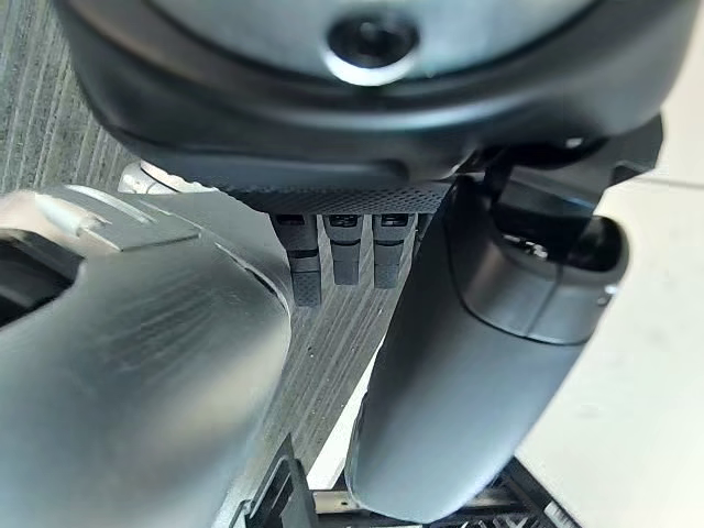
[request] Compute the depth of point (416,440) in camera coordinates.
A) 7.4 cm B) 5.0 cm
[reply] A
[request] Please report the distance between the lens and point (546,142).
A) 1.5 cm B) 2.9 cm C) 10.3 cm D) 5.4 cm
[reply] D
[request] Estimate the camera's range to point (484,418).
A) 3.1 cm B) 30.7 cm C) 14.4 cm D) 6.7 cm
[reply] D
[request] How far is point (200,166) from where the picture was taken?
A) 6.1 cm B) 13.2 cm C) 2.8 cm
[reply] A
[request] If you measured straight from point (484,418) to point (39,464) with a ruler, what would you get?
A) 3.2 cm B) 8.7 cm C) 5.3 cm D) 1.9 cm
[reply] B
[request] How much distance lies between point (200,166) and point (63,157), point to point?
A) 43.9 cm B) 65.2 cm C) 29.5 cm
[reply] B
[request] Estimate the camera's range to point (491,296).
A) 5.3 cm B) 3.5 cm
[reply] A
